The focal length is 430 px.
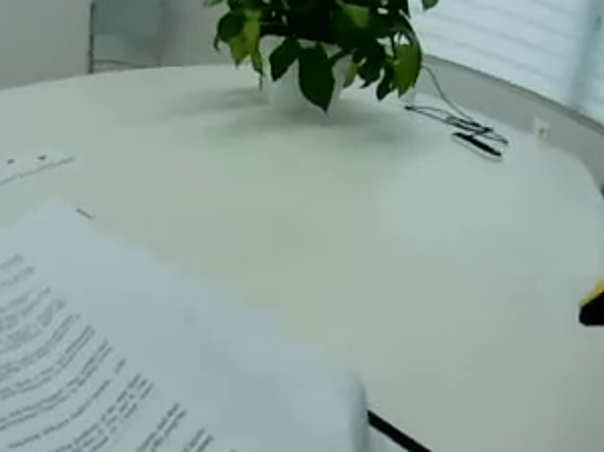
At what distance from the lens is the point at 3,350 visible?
0.145 meters

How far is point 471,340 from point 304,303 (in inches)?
4.05

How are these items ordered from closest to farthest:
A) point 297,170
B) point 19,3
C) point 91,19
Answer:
point 297,170, point 19,3, point 91,19

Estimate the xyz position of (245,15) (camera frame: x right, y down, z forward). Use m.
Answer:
(-0.080, -0.350, 0.634)

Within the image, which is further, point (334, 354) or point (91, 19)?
point (91, 19)

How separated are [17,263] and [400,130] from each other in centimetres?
68.8

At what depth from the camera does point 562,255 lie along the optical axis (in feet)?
1.311

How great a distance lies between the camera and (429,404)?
18.0 cm

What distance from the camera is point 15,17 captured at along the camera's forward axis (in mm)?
1916

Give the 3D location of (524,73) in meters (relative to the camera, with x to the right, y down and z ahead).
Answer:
(1.129, -0.819, 1.865)

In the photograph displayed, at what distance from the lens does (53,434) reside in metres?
0.117

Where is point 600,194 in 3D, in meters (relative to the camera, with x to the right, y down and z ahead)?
(0.730, -0.116, 0.856)

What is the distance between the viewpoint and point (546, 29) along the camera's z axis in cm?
172.5

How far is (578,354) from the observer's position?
0.796 ft

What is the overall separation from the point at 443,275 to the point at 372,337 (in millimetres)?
105

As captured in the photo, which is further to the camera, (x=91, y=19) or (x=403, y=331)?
(x=91, y=19)

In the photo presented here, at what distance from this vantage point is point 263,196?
0.356 m

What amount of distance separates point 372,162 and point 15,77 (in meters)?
2.569

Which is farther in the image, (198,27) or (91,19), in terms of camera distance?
(91,19)

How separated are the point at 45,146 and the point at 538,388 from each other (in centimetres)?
50.1

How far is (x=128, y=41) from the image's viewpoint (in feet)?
9.781

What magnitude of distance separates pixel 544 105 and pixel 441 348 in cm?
213.3

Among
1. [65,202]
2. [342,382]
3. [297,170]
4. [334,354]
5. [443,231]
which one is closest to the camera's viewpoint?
[342,382]
